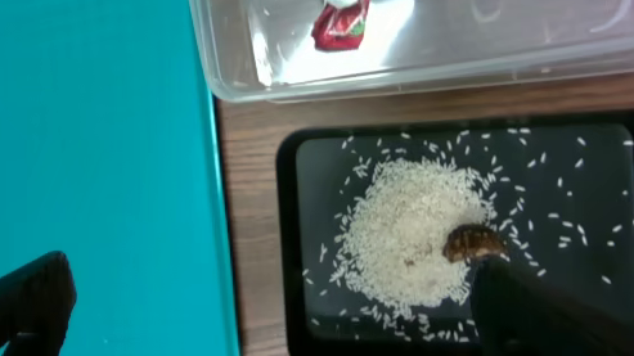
[INFO] the black tray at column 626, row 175 side relative to gripper (left/right): right
[INFO] the black tray distance along gripper axis: 0.188 meters
